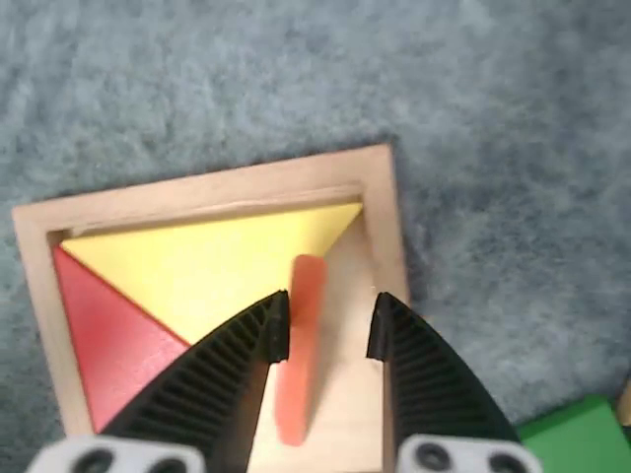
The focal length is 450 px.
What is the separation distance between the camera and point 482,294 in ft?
0.481

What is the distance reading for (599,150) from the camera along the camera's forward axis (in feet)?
0.447

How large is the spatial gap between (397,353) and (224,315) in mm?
67

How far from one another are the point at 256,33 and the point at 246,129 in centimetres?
2.9

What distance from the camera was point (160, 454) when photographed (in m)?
0.071

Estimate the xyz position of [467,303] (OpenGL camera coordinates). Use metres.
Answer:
(0.052, -0.024, -0.148)

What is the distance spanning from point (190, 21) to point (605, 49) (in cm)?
12.6

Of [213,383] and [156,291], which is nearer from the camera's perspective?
[213,383]

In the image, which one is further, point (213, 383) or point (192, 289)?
point (192, 289)

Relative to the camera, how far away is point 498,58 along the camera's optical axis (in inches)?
5.30

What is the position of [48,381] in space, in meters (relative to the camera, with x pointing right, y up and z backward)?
(-0.096, -0.055, -0.165)

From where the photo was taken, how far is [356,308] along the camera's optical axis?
0.478 feet

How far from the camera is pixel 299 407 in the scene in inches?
5.56

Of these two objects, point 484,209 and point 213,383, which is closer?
point 213,383

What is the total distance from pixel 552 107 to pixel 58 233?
162 millimetres

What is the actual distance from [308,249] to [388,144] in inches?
1.65

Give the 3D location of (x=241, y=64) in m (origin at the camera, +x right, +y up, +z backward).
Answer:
(-0.022, 0.053, -0.142)

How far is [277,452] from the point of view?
156 millimetres

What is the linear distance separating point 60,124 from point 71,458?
11.7 centimetres

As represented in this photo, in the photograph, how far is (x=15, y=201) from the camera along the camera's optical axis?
15.6cm

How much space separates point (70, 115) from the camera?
15.0 cm
